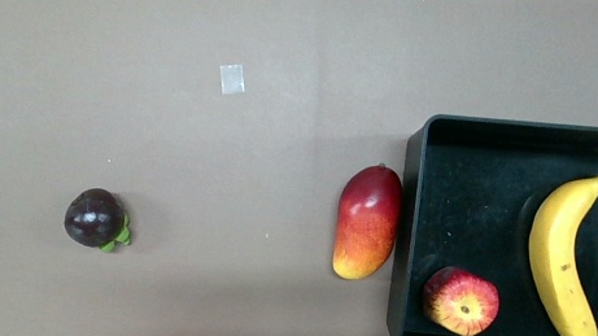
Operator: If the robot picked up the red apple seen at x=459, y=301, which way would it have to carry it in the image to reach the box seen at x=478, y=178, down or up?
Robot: up
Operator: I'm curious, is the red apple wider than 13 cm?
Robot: No
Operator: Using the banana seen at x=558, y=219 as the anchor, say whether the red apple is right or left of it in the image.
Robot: left
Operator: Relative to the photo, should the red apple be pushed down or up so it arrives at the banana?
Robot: up
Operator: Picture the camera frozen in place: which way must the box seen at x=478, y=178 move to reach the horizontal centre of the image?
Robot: left
